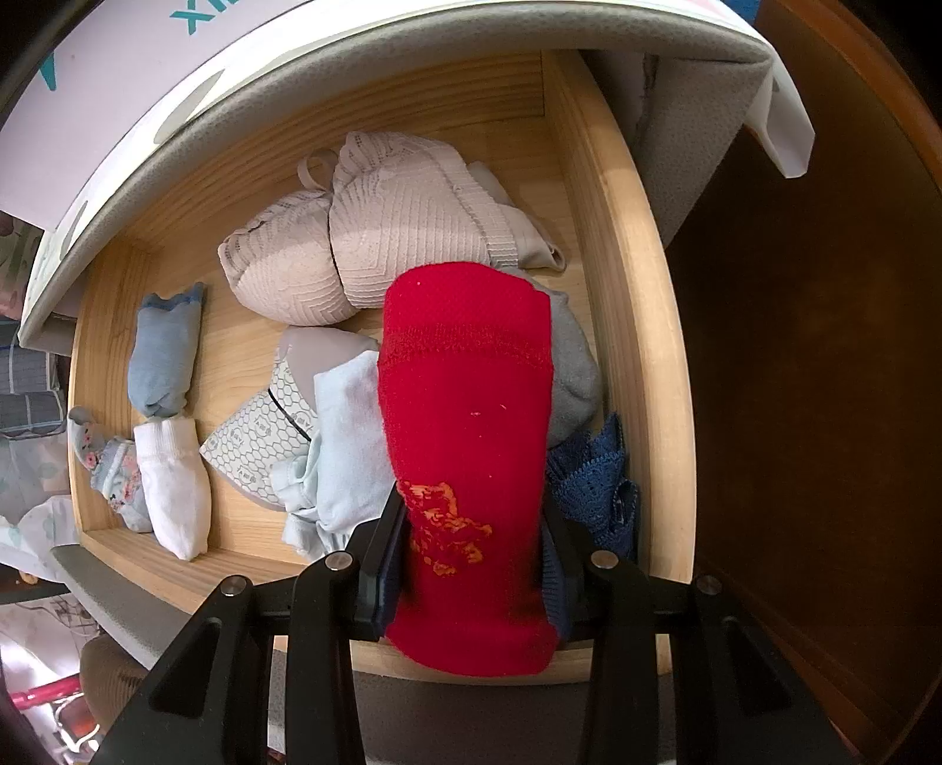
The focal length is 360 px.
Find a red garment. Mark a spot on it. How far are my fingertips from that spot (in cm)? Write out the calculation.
Where the fingertips would meet: at (468, 499), depth ≈ 12.9 cm
Red garment: at (465, 365), depth ≈ 8.9 cm
Ahead = object depth − fingertip depth = 8.9 − 12.9 = -4.0 cm
Right of the fingertips ≈ -0.1 cm
Down from the fingertips ≈ -4.5 cm
Total distance = √(ahead² + right² + down²) = √((-4.0)² + (-0.1)² + (-4.5)²) = 6.0 cm
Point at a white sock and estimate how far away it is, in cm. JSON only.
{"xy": [175, 479], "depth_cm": 19.2}
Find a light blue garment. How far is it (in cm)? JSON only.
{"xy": [168, 325], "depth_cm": 21.0}
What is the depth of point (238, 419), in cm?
17.6
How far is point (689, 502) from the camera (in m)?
0.091
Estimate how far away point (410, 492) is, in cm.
8.9
